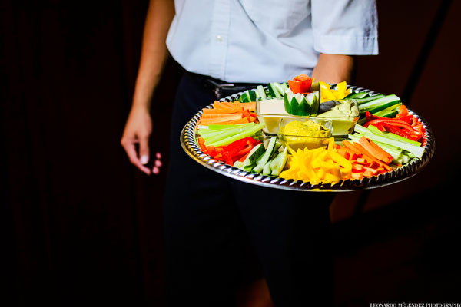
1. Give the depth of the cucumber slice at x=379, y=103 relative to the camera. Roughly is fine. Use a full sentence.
The distance between the lens and the cucumber slice at x=379, y=103 is 1071 millimeters.
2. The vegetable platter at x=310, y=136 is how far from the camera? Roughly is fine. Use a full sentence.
The image puts the vegetable platter at x=310, y=136 at a depth of 922 millimeters.
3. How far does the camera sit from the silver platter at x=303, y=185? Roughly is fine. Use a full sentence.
Seen from the camera, the silver platter at x=303, y=185 lies at a depth of 856 millimeters.
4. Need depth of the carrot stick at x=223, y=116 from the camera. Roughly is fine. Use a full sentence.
Along the camera's viewing axis, the carrot stick at x=223, y=116 is 1022 millimeters out.
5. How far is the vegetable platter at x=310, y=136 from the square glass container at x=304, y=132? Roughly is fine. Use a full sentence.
Taking depth into account, the vegetable platter at x=310, y=136 and the square glass container at x=304, y=132 are 14 millimeters apart.
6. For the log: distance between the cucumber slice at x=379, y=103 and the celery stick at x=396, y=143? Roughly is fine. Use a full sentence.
The cucumber slice at x=379, y=103 and the celery stick at x=396, y=143 sit about 142 millimeters from each other.
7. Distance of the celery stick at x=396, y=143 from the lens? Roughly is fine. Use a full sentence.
From where the picture was taken, the celery stick at x=396, y=143 is about 956 millimeters away.
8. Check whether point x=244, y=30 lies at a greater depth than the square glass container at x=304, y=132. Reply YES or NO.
YES
